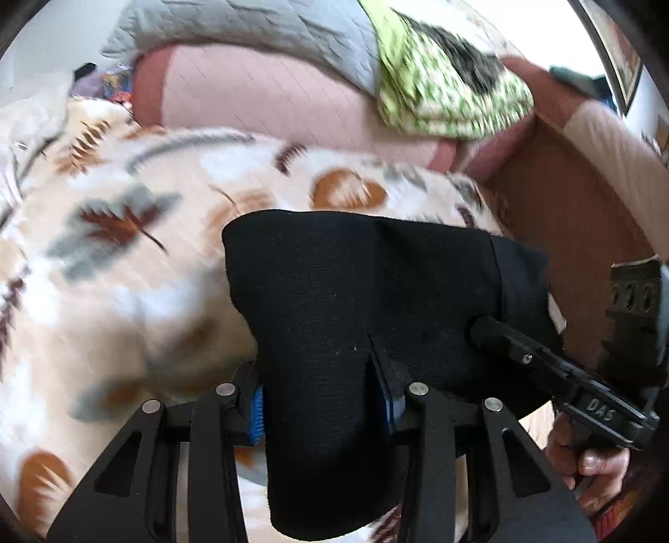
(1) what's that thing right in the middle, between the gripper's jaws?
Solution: it's a piece of black fabric, folded or draped over.
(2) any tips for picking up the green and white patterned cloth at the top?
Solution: pinch it gently by a fold and lift slowly so it doesn't drag the things piled around it.
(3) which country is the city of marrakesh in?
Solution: morocco
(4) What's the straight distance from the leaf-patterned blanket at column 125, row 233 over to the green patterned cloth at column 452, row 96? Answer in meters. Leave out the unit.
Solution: 0.591
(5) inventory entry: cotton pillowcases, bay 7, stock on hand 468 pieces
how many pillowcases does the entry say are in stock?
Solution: 468 pieces
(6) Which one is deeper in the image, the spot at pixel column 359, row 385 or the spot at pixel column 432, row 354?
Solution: spot at pixel column 432, row 354
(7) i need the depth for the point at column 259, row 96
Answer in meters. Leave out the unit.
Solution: 0.401
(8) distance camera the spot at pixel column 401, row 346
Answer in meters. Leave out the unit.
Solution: 0.110
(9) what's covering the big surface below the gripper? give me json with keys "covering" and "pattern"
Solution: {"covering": "blanket", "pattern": "leaves"}
